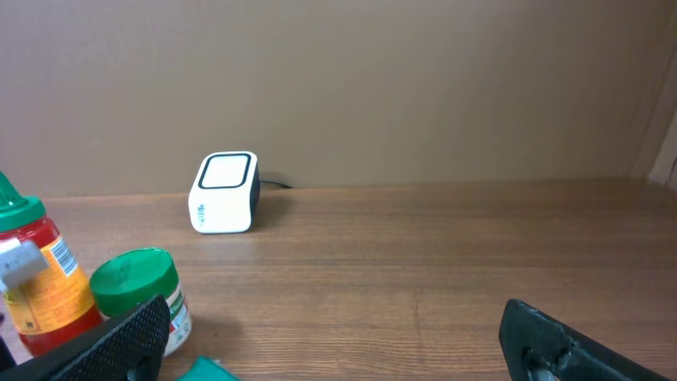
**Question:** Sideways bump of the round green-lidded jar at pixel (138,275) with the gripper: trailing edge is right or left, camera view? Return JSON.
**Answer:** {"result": "right"}

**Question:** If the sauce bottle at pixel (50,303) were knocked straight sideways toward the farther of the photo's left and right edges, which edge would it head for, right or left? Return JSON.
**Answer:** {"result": "right"}

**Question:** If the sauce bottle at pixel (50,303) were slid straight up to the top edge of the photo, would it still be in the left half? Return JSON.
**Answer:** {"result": "yes"}

